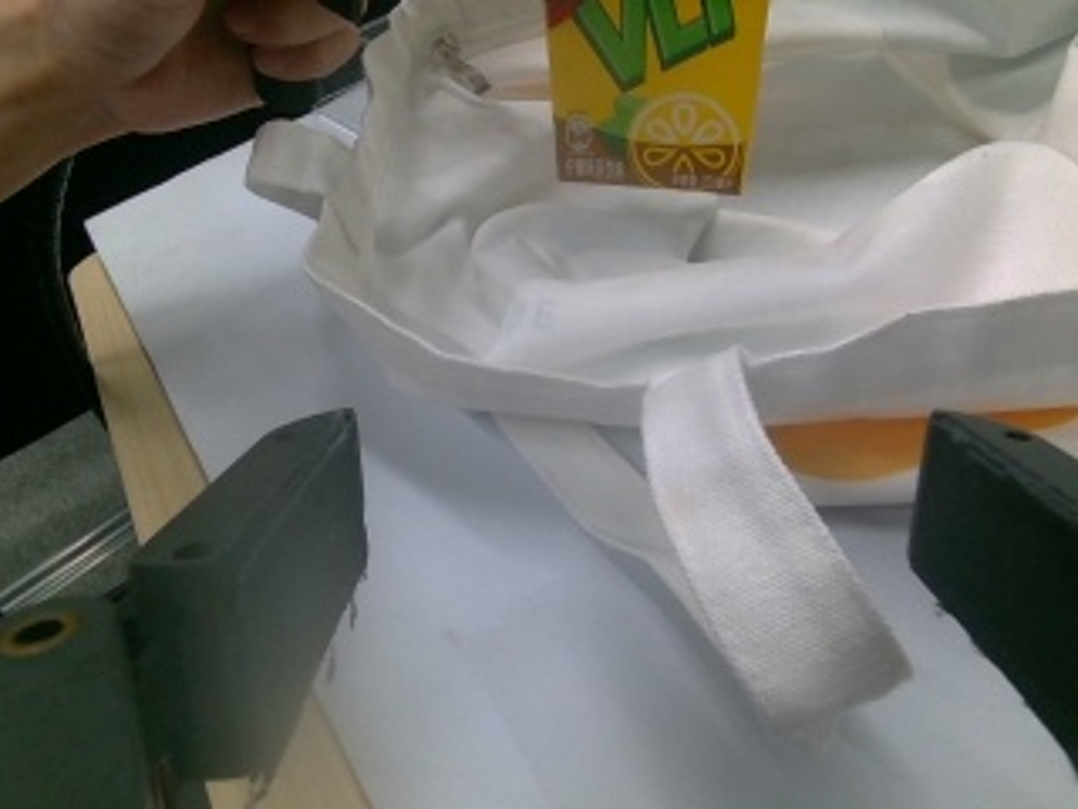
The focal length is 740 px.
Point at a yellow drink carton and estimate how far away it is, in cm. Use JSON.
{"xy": [655, 58], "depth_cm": 21.4}
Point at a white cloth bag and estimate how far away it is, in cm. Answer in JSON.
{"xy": [995, 247], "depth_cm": 21.1}
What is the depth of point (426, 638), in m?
0.200
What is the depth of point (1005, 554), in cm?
8.0
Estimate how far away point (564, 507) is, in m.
0.218
